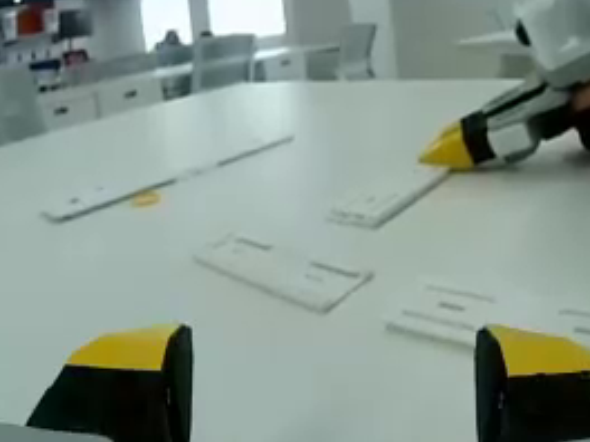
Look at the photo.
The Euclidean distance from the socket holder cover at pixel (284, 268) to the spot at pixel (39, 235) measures 26.6 cm.
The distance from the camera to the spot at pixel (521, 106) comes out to 33.2 cm.
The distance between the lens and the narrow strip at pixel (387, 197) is 37.0 cm.
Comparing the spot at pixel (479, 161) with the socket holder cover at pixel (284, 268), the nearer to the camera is the socket holder cover at pixel (284, 268).
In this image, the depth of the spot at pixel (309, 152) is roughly 53.6 cm.
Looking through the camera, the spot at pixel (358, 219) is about 34.4 cm away.
